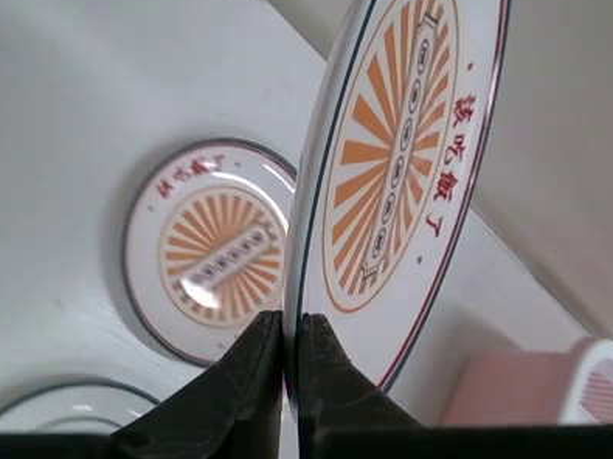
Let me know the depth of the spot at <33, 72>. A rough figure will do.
0.41 m.
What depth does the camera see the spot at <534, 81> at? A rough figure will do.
0.46 m.
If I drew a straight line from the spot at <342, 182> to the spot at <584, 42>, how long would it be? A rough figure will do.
0.35 m.
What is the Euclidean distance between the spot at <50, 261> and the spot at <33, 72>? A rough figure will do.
0.13 m.
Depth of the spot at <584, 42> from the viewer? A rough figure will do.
0.41 m.
